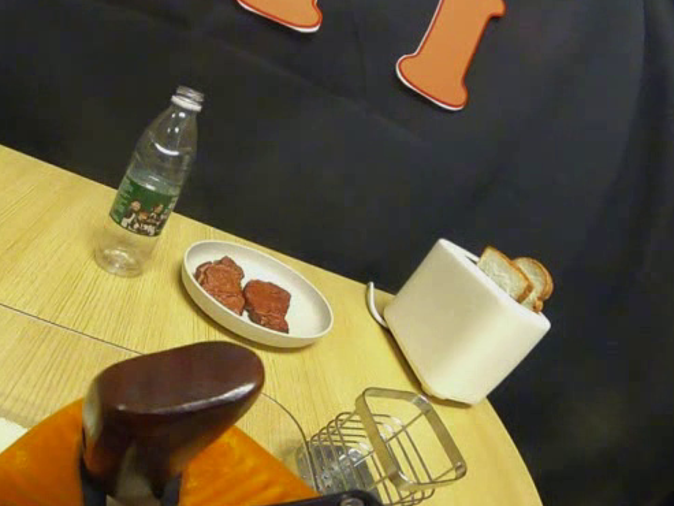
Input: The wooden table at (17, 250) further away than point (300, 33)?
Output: No.
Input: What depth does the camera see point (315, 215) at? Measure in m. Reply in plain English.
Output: Its depth is about 0.798 metres.
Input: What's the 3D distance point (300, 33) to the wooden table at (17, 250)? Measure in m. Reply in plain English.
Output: Straight line: 0.571 metres.
